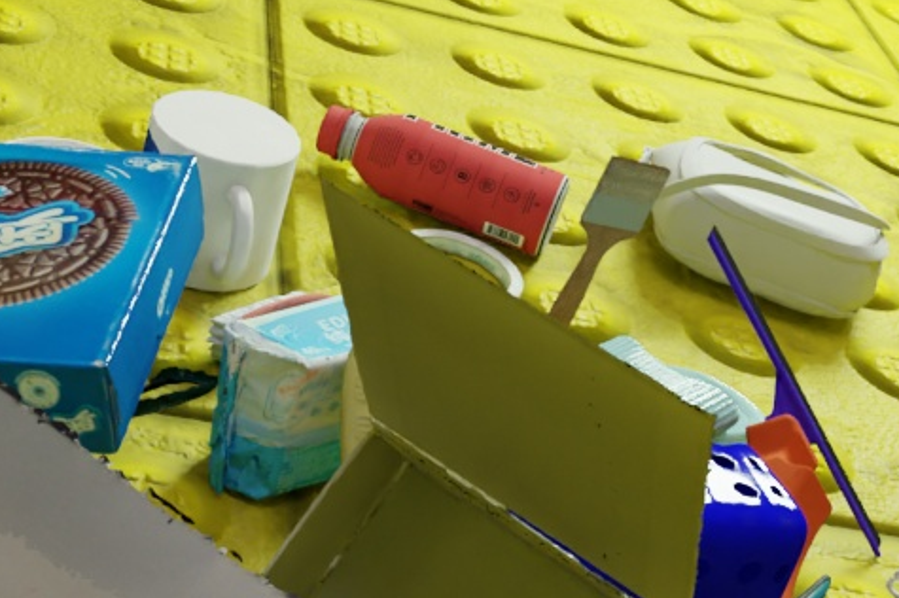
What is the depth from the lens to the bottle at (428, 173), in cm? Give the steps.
Edges: (320, 125), (556, 219)
Actual span across the line of sight ≈ 17.9 cm
Span in pixels = √((556 - 320)² + (219 - 125)²) = 254 px
Focal length ≈ 1740 px
Distance from the camera = focal length · actual span / span in pixels = 1740 · 17.9 / 254 = 122.6 cm
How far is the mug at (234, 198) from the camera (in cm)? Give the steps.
Edges: (219, 91), (219, 292)
Actual span across the line of sight ≈ 12.3 cm
Span in pixels = 292 - 91 = 201 px
Distance from the camera = focal length · actual span / span in pixels = 1740 · 12.3 / 201 = 106.5 cm
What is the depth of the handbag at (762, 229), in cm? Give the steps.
Edges: (643, 160), (889, 251)
Actual span across the line of sight ≈ 20.0 cm
Span in pixels = √((889 - 643)² + (251 - 160)²) = 262 px
Distance from the camera = focal length · actual span / span in pixels = 1740 · 20.0 / 262 = 132.8 cm
